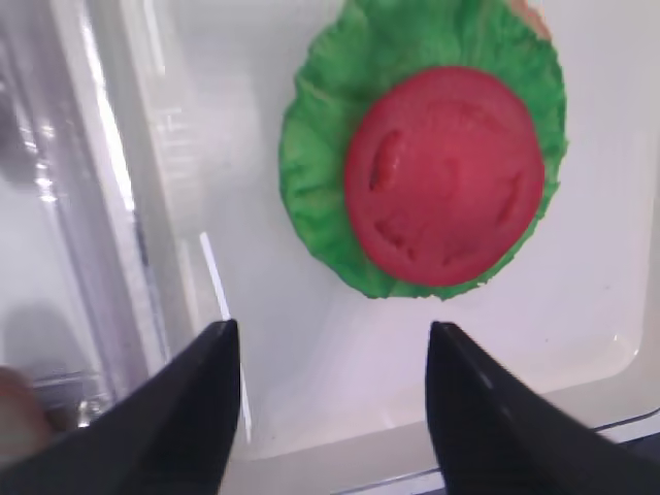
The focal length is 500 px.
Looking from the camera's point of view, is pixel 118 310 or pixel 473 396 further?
pixel 118 310

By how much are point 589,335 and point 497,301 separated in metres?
0.06

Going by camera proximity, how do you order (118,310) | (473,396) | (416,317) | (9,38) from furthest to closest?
(416,317) > (118,310) > (9,38) > (473,396)

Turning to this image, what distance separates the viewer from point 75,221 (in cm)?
19.3

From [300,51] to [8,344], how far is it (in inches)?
6.35

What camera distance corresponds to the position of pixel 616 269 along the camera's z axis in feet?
0.84

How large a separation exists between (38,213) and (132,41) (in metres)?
0.07

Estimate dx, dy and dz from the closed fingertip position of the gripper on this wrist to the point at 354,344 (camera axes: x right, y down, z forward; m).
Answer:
(0.009, 0.027, 0.110)

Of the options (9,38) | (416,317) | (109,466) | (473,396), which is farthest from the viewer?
(416,317)

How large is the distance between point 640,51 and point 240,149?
0.18m

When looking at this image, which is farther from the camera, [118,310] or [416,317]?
[416,317]

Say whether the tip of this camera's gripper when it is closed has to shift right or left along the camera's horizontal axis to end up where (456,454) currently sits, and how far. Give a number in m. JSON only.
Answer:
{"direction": "right", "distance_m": 0.023}

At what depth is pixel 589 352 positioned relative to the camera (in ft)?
0.86

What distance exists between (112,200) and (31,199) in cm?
2.8

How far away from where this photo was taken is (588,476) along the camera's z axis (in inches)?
2.39

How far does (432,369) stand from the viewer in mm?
113

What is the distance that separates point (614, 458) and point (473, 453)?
1.06 inches

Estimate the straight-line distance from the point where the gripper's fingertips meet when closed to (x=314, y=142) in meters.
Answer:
0.08

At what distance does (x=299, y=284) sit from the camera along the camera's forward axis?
218 millimetres

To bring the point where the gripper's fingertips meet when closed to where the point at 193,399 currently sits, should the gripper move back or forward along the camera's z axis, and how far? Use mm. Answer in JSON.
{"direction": "back", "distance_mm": 37}

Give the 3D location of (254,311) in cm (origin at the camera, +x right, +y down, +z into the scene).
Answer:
(-3.3, 3.8, 21.8)

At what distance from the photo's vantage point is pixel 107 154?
0.615 feet

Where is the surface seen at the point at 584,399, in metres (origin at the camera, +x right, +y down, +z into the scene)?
(0.131, 0.091, 0.263)

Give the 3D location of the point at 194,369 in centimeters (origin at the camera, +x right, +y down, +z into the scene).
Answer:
(-2.5, 2.6, 9.2)

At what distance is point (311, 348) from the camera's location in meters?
0.23

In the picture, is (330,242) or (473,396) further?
(330,242)

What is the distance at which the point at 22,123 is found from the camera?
180 millimetres
